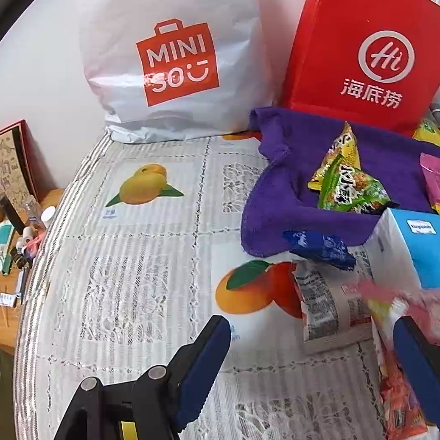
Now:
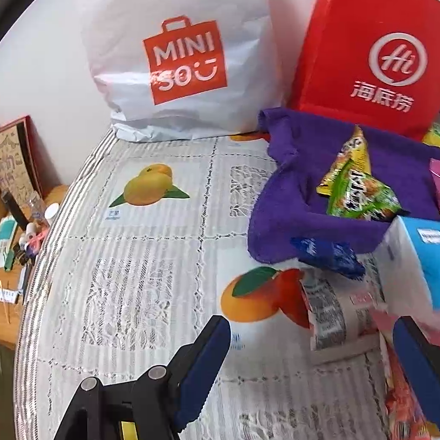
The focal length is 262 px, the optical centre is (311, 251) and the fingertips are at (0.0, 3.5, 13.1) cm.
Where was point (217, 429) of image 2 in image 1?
[214, 420]
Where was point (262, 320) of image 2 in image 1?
[256, 311]
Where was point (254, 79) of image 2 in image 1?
[244, 80]
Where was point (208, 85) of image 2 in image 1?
[201, 86]
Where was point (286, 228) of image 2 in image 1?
[277, 224]
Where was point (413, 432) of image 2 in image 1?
[408, 420]
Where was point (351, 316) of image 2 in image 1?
[343, 306]
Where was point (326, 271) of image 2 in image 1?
[318, 262]
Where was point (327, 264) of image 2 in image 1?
[318, 255]
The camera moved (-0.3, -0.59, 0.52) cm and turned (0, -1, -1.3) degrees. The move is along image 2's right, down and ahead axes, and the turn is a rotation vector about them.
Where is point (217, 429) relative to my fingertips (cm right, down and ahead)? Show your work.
Match in image 1: (214, 420)
Lens distortion: too large to triangulate
Depth by eye ≈ 12.9 cm
Right of the camera ≈ -5.9 cm
Down from the camera ≈ 11.2 cm
From the fingertips = (right, down, depth) - fingertips = (-5.9, 11.2, 12.9) - (0.0, 3.5, 13.1) = (-5.9, 7.7, -0.2) cm
Would the fingertips close on that exact spot? no
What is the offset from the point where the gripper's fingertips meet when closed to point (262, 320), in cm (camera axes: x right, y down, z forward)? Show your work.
Match in image 1: (256, 311)
Lens distortion: small
Without the rotation = (256, 311) rotated by (0, 1, 1.3) degrees = (259, 310)
Parallax in y = 310 - 320 = -10 px
Pixels from centre = 310 - 251 = 59 px
Depth = (focal length · move down - pixels from centre · move ahead) / parallax = (262 · (-0.59) - 59 · 0.52) / (-10) = (-154.58 - 30.68) / (-10) = -185.26 / (-10) = 18.5 cm
Right of the camera ≈ -3.6 cm
Down from the camera ≈ 5.1 cm
From the fingertips = (right, down, depth) - fingertips = (-3.6, 5.1, 18.5) - (0.0, 3.5, 13.1) = (-3.6, 1.6, 5.4) cm
Would the fingertips close on that exact spot? no
